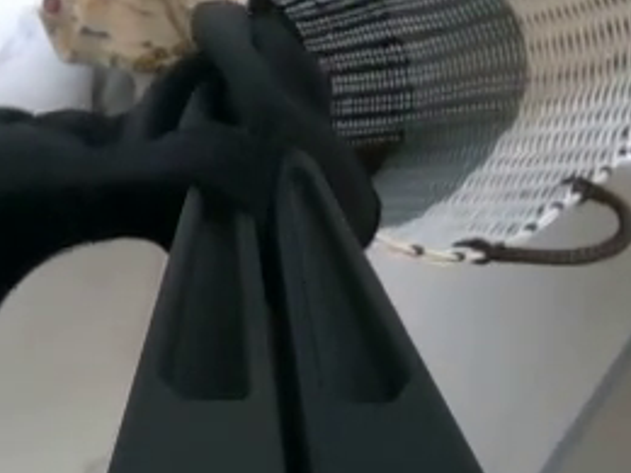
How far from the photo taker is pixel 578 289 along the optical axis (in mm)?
1444

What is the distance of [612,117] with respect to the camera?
796 mm

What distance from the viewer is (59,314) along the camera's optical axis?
2.979 ft

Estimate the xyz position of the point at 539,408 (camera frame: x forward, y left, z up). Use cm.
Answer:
(141.0, -36.5, -28.5)

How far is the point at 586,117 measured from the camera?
0.820 meters

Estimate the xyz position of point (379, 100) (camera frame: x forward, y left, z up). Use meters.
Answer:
(1.019, -0.078, 0.174)

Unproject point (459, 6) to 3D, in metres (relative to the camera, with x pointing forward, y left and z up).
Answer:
(0.902, -0.159, 0.260)

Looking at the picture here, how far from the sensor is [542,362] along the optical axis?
1.404m

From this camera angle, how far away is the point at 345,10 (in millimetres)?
979

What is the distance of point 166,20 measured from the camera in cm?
48.6

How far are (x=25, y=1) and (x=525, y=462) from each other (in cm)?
107.7

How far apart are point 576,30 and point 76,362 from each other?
26.39 inches

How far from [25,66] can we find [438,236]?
0.501 meters

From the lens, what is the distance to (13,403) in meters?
0.884

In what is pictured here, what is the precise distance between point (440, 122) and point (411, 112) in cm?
5.3

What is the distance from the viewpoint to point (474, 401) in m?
1.319
